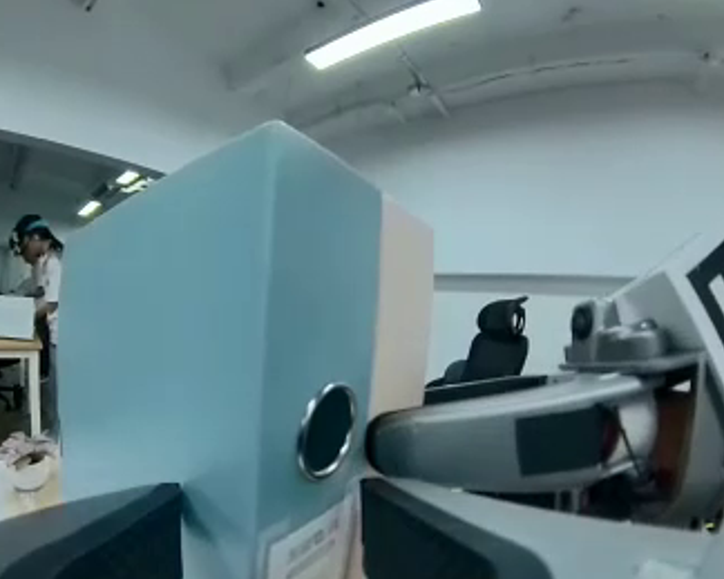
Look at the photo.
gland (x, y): can't see any gland
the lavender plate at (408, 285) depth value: lavender plate not found
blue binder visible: true
